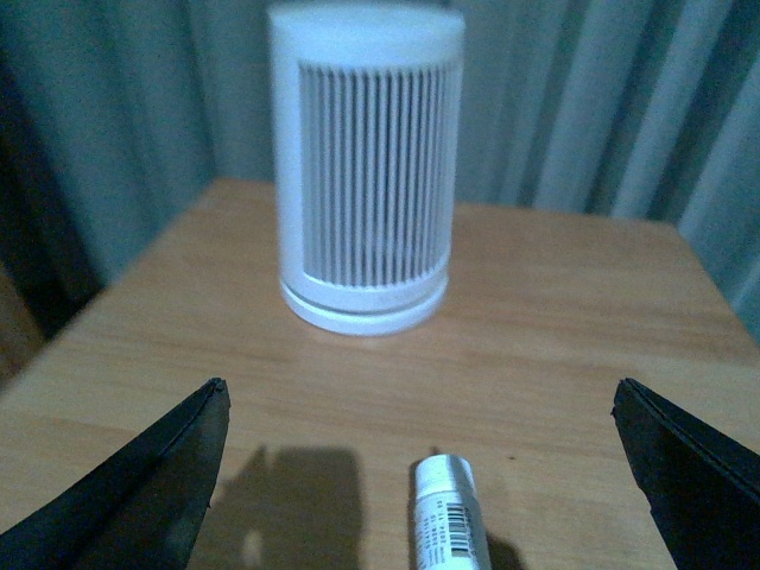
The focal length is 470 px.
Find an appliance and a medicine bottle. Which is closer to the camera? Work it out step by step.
Appliance: at (363, 177), depth ≈ 25.9 cm
Medicine bottle: at (445, 515), depth ≈ 19.3 cm
Compare the depths: 19.3 < 25.9
Answer: medicine bottle
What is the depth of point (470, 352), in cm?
30.5
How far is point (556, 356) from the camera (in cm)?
30.4
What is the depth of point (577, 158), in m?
0.553
